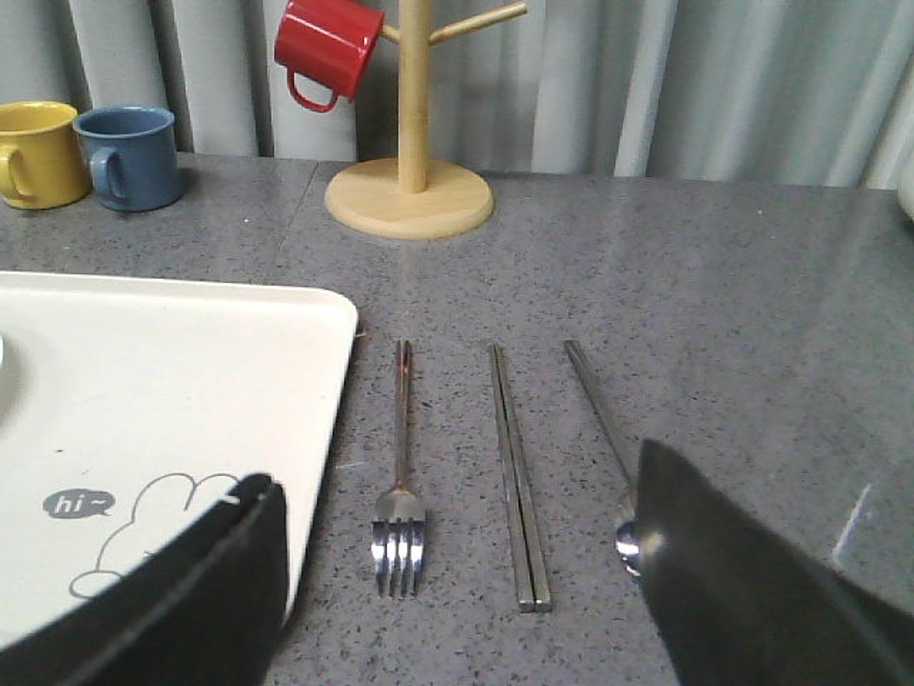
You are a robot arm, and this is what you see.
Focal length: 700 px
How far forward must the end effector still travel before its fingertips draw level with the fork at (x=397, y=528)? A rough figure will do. 18 centimetres in the pointing direction.
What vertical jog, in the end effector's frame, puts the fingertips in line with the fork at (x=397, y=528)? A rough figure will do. Move the gripper 13 centimetres down.
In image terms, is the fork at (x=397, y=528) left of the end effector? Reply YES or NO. YES
